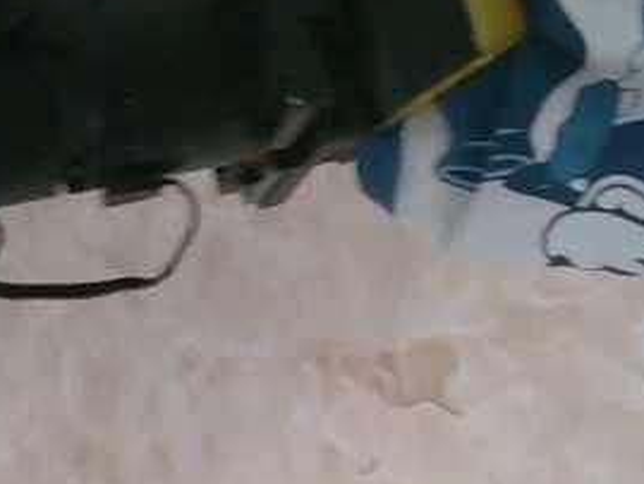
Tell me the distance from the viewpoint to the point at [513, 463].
The point at [513, 463] is at a depth of 31 cm.
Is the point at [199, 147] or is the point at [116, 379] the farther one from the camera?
Between the point at [116, 379] and the point at [199, 147], the one that lies farther from the camera is the point at [116, 379].
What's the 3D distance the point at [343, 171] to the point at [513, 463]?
A straight line from the point at [343, 171] to the point at [513, 463] would be 14 cm long.
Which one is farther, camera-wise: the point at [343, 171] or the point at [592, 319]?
From the camera's viewpoint, the farther of the point at [343, 171] and the point at [592, 319] is the point at [343, 171].
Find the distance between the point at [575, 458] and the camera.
In this image, the depth of the point at [575, 458] is roughly 30 cm.
